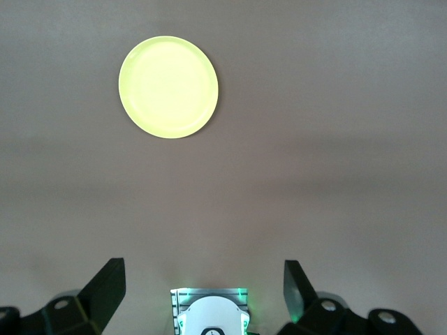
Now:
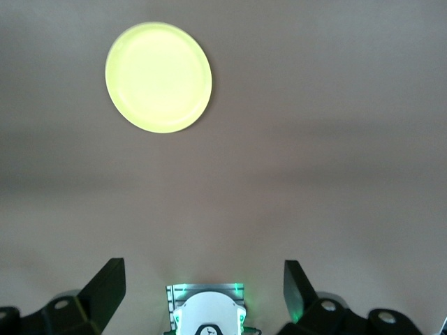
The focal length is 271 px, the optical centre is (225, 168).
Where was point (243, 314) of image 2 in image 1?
[246, 320]
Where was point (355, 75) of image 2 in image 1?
[354, 85]
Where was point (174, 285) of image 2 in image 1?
[179, 289]
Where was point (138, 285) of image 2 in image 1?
[143, 289]
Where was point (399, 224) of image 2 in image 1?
[399, 229]
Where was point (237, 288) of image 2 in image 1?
[240, 293]
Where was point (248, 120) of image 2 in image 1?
[253, 127]
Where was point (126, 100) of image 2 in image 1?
[136, 107]
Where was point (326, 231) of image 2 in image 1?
[328, 235]
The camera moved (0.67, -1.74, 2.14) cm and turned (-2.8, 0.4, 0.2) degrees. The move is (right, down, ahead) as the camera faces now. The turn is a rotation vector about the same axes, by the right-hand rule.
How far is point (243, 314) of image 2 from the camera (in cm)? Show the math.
In image 1: (246, 320)
Lens distortion: small
With the camera's turn undone = (246, 320) rotated by (2.8, -0.4, -0.2) degrees = (244, 303)
Parallax in y = 303 − 314 = -11 px
Pixels from centre = 303 − 168 = 135 px
Depth = (focal length × move down − pixels from centre × move ahead) ÷ parallax = (271 × (-1.74) − 135 × 2.14) ÷ (-11) = (-471.54 − 288.9) ÷ (-11) = -760.44 ÷ (-11) = 69.1 cm
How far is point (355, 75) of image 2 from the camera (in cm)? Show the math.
In image 1: (354, 85)
Lens distortion: small
With the camera's turn undone = (354, 85) rotated by (2.8, -0.4, -0.2) degrees = (353, 70)
Parallax in y = 70 − 75 = -5 px, too small to triangulate
Depth ≈ 48.9 cm
